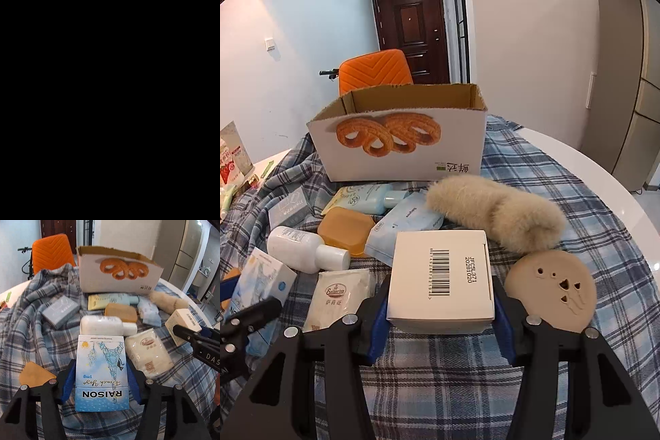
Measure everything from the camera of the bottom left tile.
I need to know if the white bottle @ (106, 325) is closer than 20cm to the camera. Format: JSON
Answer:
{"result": true}
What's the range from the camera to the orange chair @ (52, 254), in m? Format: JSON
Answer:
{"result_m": 0.656}
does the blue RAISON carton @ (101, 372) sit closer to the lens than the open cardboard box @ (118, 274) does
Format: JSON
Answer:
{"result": true}
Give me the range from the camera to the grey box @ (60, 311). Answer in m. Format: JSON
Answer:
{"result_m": 0.172}
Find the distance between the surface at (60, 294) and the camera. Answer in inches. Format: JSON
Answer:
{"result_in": 8.9}
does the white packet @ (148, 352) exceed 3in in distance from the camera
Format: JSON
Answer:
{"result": true}
